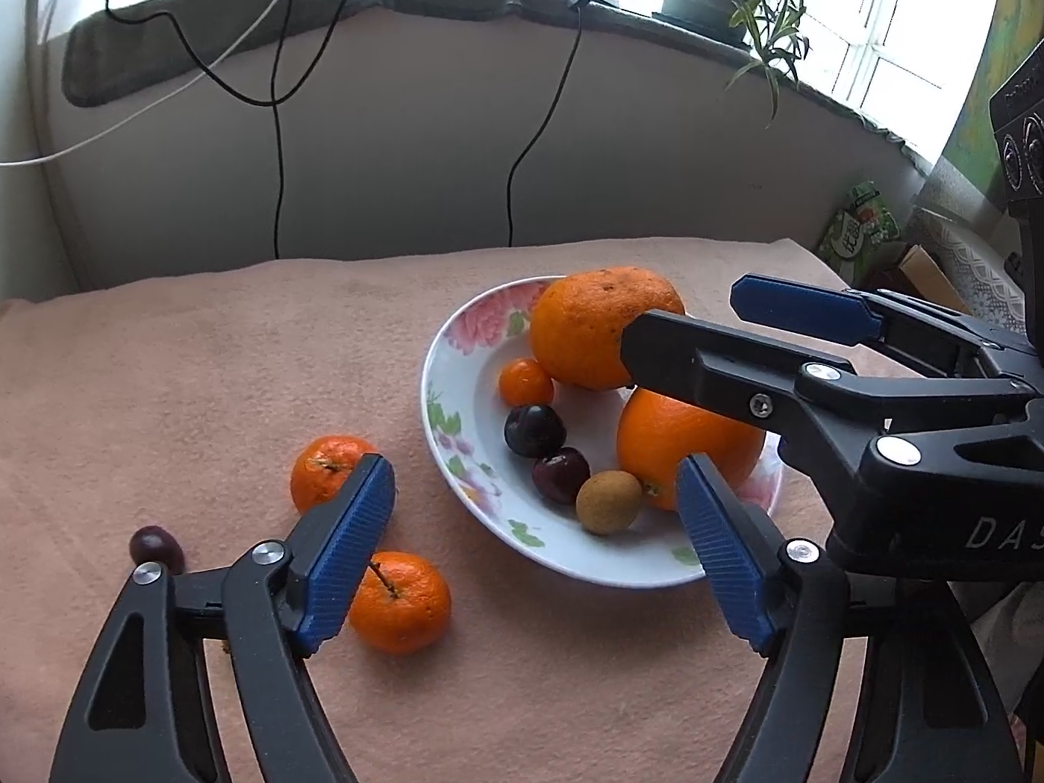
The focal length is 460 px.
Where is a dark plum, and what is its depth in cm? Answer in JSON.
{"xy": [533, 429], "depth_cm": 19.2}
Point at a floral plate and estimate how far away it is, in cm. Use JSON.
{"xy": [463, 413], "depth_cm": 19.6}
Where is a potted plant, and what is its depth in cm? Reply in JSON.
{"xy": [716, 4], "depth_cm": 43.2}
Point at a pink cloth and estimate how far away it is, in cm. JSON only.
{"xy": [169, 402], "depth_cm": 17.9}
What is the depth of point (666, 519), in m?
0.184
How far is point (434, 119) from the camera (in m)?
0.376
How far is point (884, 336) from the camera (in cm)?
12.6
